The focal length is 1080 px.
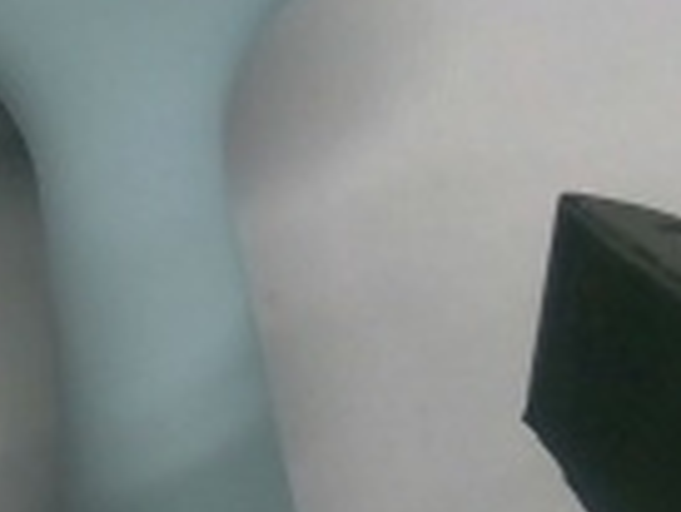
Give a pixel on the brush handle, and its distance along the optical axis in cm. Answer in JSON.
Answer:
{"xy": [186, 494], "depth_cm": 9.6}

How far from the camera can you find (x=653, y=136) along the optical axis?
16.3 centimetres

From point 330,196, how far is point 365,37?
24 mm

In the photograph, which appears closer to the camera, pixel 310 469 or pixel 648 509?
pixel 648 509

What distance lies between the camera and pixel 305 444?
0.138 metres

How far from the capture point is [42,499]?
0.419 feet

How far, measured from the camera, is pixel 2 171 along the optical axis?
13.7 cm

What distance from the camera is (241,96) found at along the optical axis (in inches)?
5.84

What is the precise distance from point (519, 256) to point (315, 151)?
3.1 cm

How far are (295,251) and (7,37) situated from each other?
53mm

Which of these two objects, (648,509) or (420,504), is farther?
(420,504)

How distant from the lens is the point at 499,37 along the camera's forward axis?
0.161 metres

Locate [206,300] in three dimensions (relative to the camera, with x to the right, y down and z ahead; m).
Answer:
(-0.013, 0.004, 0.103)

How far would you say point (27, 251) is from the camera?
0.443 feet

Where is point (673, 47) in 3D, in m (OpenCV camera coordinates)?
(0.047, -0.030, 0.167)

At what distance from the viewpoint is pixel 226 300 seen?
104 mm

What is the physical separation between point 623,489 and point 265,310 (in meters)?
0.060
